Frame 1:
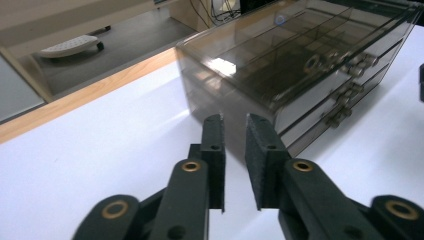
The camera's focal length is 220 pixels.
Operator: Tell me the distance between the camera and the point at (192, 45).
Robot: Maybe 0.231 m.
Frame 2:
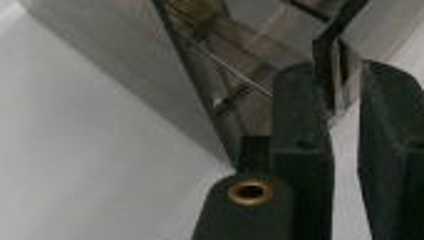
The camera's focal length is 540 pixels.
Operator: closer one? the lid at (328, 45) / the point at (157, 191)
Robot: It's the lid at (328, 45).
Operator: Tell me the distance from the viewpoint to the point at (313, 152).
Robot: Maybe 0.073 m.
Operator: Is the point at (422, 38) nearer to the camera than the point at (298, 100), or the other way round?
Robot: The nearer one is the point at (298, 100).
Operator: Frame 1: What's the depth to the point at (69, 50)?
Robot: Approximately 1.520 m.
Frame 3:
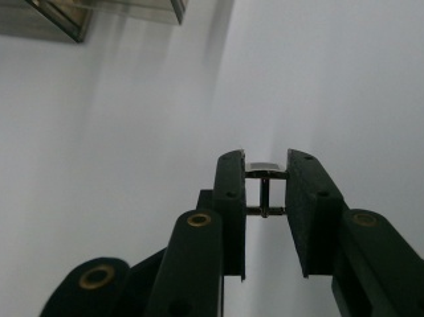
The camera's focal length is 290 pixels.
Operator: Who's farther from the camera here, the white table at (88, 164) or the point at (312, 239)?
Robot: My answer is the white table at (88, 164).
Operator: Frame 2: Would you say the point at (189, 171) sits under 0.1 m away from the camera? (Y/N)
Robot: N
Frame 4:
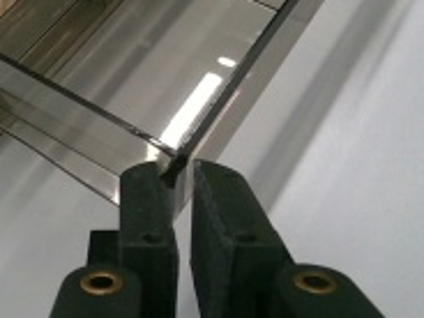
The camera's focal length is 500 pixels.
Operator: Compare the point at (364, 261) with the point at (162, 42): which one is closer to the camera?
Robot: That would be the point at (364, 261).
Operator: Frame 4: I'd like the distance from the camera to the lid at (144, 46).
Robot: Maybe 0.194 m.
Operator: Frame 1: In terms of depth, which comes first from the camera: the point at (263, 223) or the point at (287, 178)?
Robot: The point at (287, 178) is in front.
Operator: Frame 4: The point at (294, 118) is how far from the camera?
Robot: That's 0.176 m.
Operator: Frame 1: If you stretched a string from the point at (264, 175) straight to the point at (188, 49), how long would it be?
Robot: 0.162 m or so.
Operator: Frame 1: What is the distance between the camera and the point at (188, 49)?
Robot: Looks like 0.208 m.
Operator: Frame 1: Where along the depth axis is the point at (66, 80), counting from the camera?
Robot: 1.443 m.
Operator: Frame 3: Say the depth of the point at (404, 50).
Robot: Approximately 0.147 m.
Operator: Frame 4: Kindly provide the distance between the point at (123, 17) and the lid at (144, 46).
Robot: Looks like 0.020 m.
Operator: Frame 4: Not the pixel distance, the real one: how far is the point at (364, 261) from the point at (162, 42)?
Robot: Straight line: 0.107 m.
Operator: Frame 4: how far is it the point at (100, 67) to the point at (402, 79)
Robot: About 0.107 m.
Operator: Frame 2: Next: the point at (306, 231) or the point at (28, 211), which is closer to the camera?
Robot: The point at (306, 231), it seems.
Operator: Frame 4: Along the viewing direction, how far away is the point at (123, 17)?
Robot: It's roughly 0.203 m from the lens.
